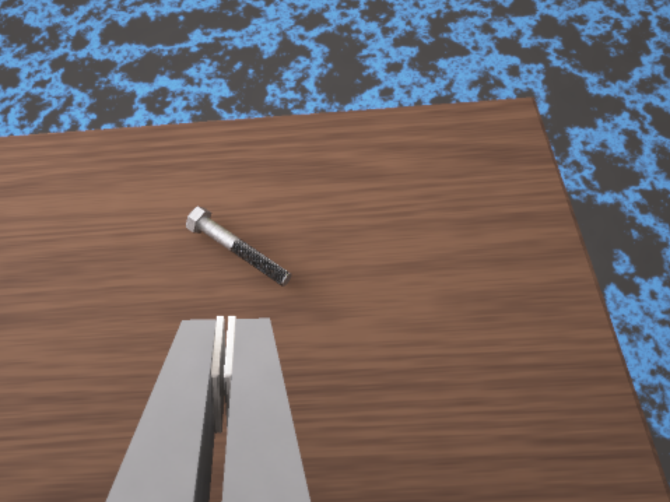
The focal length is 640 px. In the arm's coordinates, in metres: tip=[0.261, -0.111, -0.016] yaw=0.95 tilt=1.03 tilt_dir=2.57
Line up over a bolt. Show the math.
Bolt: at (235, 245)
Spot straight below the gripper: (247, 392)
Offset right in the picture ≈ -0.004 m
Offset up in the picture ≈ 0.043 m
Picture right, in the arm's axes = (cos(yaw), sin(yaw)) = (cos(0.95), sin(0.95)) = (0.582, 0.813)
Picture up, in the arm's axes = (-sin(yaw), cos(yaw)) = (-0.813, 0.582)
Move = offset right × picture right + offset up × picture up = -0.004 × (0.582, 0.813) + 0.043 × (-0.813, 0.582) = (-0.037, 0.022) m
Target = tip + move = (0.261, -0.111) + (-0.037, 0.022) = (0.224, -0.089) m
Distance to move = √((-0.037)² + 0.022²) = 0.043 m
Already lined up (within 0.02 m)? 0.043 ≥ 0.02, so no
